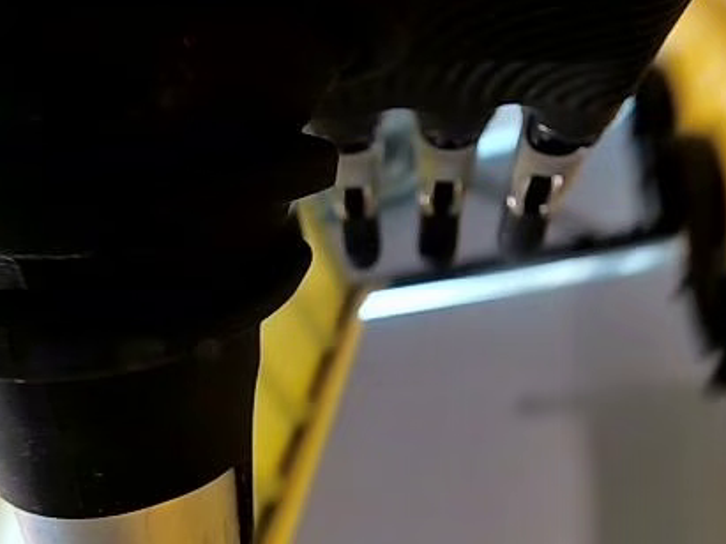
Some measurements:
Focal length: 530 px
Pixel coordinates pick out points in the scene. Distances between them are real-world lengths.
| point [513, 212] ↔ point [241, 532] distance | 139 mm |
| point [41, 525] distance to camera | 70 mm |
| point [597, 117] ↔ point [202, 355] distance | 92 mm |
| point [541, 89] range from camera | 99 mm |
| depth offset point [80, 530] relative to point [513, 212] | -115 mm |
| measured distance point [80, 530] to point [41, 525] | 6 mm |
